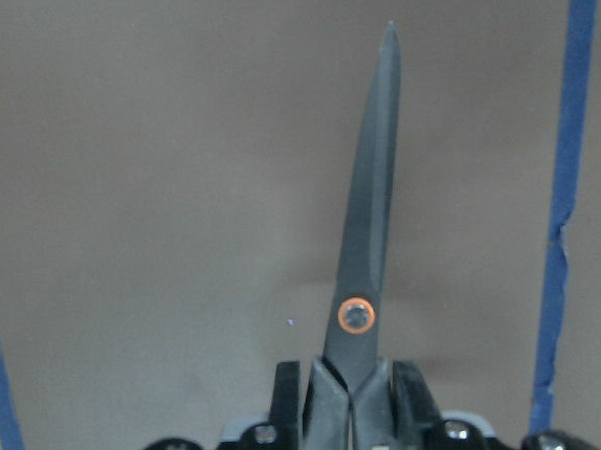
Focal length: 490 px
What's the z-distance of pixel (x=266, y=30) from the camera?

Roughly 6.8 inches from the viewpoint.

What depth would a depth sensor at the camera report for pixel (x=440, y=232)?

Around 7.6 inches.

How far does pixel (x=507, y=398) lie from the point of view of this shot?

The camera is 8.4 inches from pixel (x=507, y=398).

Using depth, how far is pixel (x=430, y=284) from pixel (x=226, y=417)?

It's about 4.2 inches.

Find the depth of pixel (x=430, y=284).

7.8 inches.

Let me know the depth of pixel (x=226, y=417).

The depth is 8.4 inches.

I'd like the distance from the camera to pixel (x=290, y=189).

About 7.4 inches.

